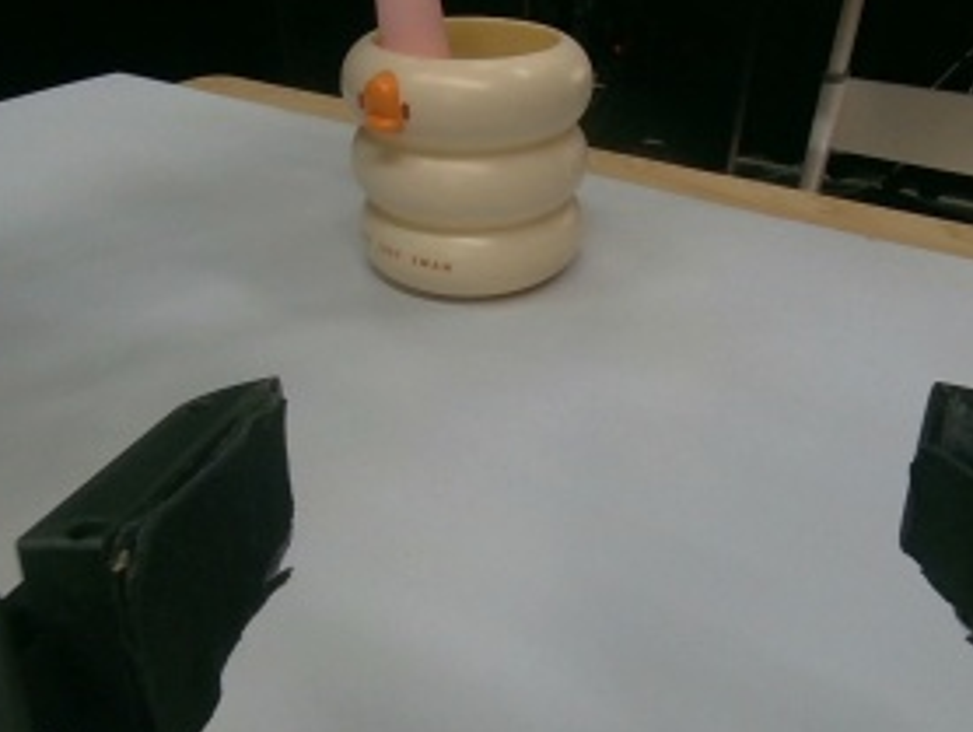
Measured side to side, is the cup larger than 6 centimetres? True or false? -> true
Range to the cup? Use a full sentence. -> The cup appears at a camera distance of 28.7 centimetres.
